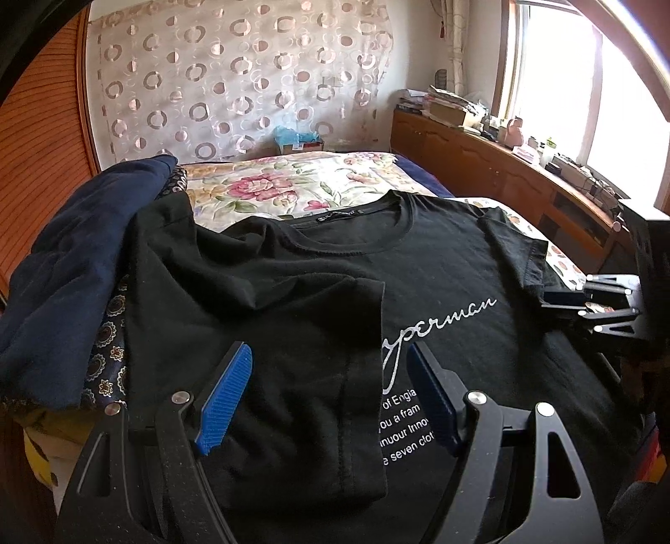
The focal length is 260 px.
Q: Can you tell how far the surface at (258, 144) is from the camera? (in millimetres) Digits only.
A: 1686
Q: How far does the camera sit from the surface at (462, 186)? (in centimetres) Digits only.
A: 144.4
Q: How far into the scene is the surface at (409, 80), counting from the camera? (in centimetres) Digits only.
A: 163.2
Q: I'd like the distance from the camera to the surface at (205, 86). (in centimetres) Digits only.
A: 123.7
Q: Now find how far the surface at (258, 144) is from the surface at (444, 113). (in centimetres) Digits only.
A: 137.2
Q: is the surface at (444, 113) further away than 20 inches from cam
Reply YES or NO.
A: YES
